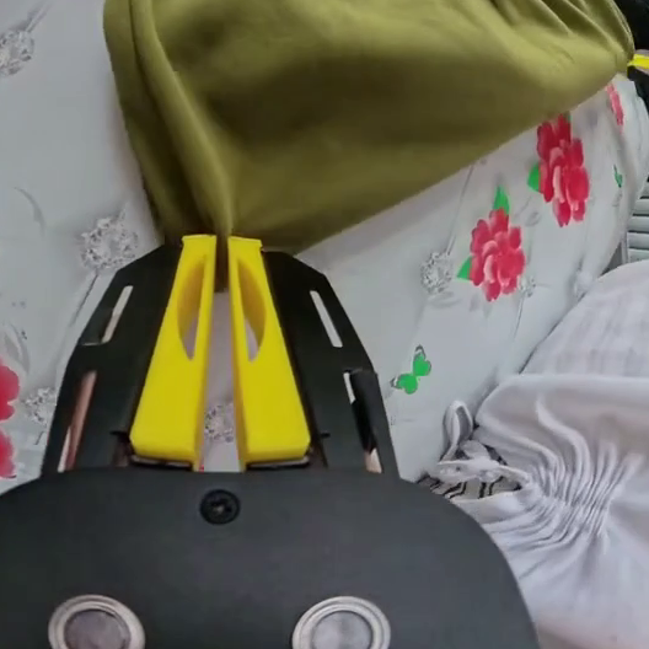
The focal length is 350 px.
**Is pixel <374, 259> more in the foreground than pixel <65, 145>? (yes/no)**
No.

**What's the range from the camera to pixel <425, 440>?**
34.2 centimetres.

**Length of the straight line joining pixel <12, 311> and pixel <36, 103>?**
14.1 centimetres.

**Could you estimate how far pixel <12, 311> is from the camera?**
16.3 centimetres.

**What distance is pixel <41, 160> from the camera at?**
14.5 centimetres.

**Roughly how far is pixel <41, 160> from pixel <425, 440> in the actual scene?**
40.0 centimetres.

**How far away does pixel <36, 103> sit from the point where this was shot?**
13.1 centimetres.

